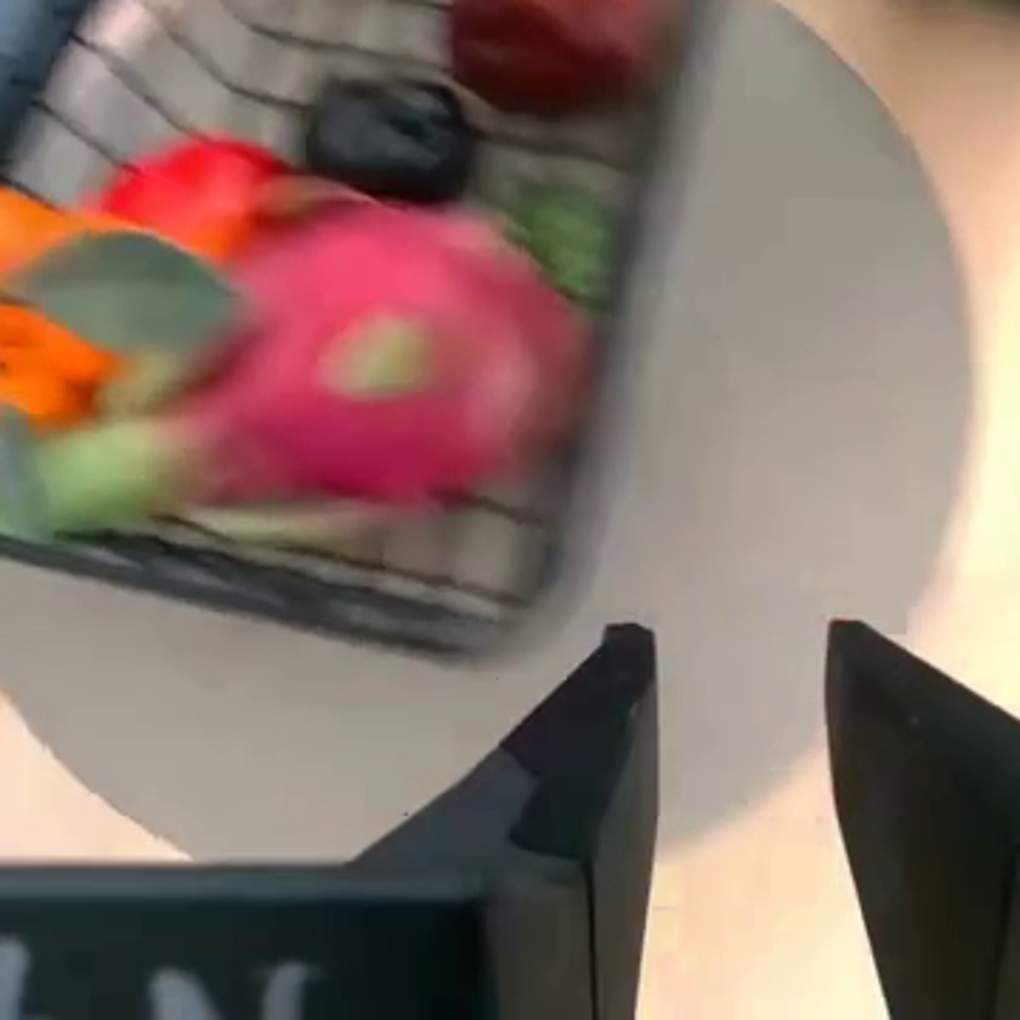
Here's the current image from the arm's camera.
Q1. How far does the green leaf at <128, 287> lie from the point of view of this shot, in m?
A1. Approximately 0.229 m

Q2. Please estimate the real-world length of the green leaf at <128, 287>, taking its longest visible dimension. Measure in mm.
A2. Approximately 52 mm

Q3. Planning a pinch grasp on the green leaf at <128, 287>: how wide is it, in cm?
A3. Approximately 3.0 cm

